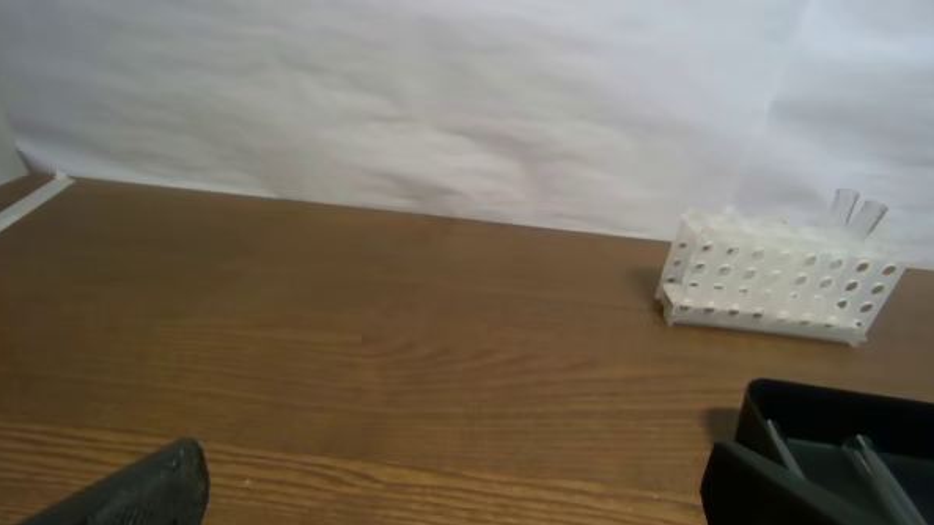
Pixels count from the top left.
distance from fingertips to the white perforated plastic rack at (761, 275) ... 44cm.
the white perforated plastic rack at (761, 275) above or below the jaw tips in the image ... Above.
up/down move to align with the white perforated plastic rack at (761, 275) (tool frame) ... Down: 12cm.
